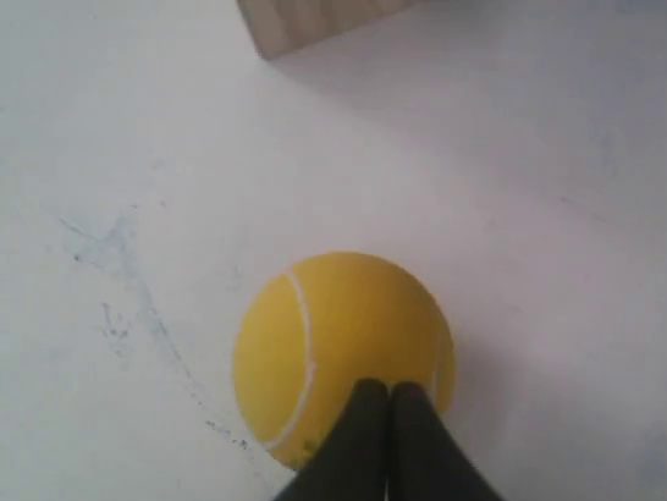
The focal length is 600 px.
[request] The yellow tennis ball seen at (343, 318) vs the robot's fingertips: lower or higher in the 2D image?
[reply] higher
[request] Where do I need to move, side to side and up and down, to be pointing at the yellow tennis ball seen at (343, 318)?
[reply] left 0.9 centimeters, up 1.9 centimeters
